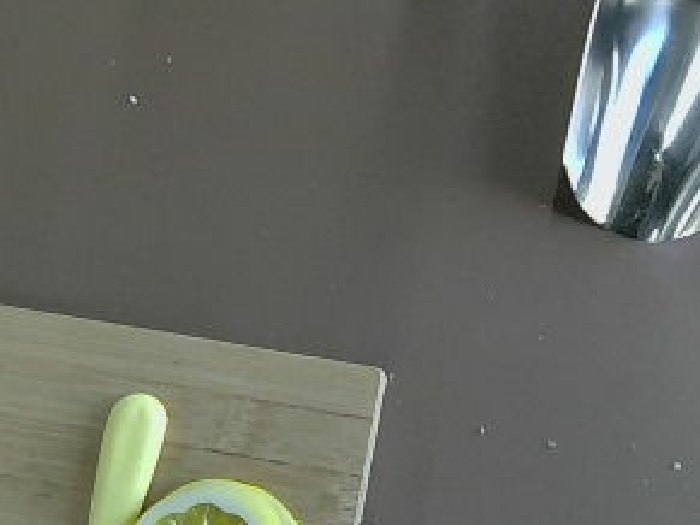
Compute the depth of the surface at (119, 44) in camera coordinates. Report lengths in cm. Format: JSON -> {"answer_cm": 49.9}
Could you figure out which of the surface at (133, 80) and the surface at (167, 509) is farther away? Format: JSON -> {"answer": "surface at (133, 80)"}
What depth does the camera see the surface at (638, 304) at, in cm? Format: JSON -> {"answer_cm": 45.8}
